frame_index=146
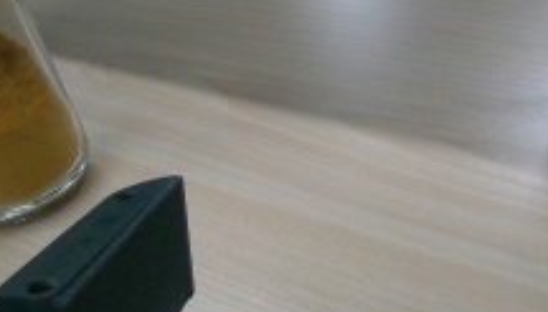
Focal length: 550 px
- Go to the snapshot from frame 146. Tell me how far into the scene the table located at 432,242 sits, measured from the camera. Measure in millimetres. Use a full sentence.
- The photo places the table located at 432,242 at a depth of 205 millimeters.
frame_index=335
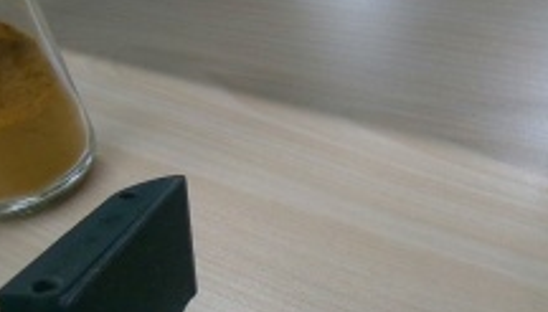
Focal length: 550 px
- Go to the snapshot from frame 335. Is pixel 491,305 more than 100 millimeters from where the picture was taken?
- yes
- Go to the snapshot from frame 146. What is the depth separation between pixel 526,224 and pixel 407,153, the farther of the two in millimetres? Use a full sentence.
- The depth offset of pixel 407,153 relative to pixel 526,224 is 52 millimeters.
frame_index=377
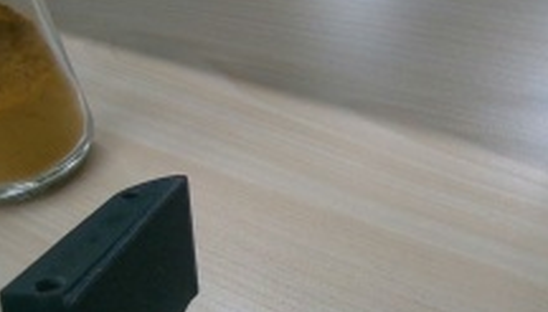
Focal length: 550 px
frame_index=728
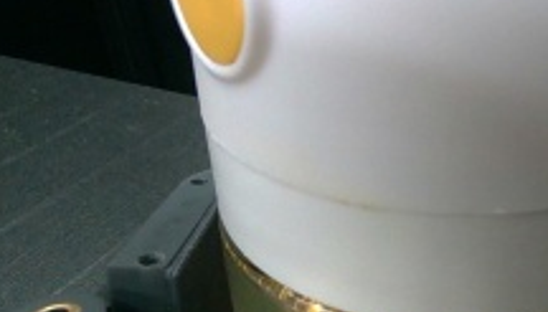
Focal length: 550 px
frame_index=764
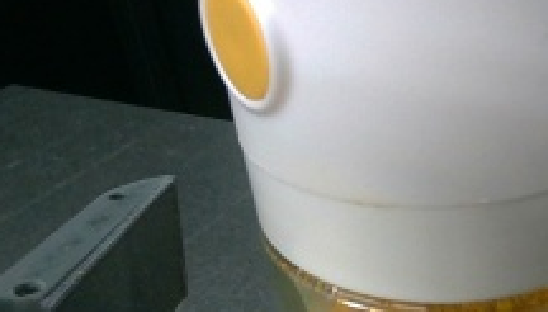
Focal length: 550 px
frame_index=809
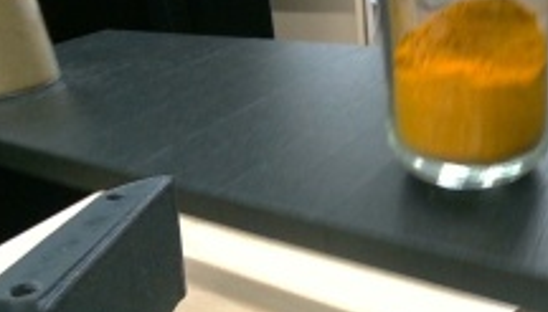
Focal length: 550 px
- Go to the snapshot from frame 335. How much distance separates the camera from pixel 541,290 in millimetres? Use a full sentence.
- From the look of it, pixel 541,290 is 177 millimeters from the camera.
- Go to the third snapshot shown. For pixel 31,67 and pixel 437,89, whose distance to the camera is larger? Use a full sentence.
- Seen from the camera, of pixel 31,67 and pixel 437,89 the further one is pixel 437,89.
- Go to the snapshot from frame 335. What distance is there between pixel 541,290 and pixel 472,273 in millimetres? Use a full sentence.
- From pixel 541,290 to pixel 472,273 it is 24 millimeters.
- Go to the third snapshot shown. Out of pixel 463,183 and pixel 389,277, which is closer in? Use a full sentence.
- Of the two, pixel 463,183 and pixel 389,277, the one nearest the camera is pixel 389,277.
